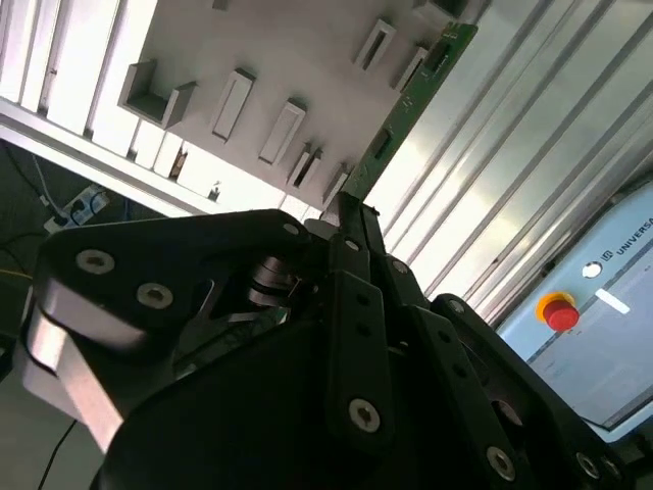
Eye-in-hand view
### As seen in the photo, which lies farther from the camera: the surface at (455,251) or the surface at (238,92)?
The surface at (455,251) sits farther back.

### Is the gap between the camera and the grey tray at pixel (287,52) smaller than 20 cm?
No

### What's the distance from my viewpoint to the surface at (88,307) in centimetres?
6.8 cm from the camera.

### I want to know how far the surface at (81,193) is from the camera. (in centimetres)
It's roughly 124.1 cm from the lens.

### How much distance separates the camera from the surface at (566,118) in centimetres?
Maybe 34.3 cm.

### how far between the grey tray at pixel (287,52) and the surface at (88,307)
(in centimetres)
~29.3 cm

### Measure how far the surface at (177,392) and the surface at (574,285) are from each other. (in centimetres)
About 41.1 cm.

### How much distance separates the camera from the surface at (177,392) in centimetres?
About 6.2 cm.

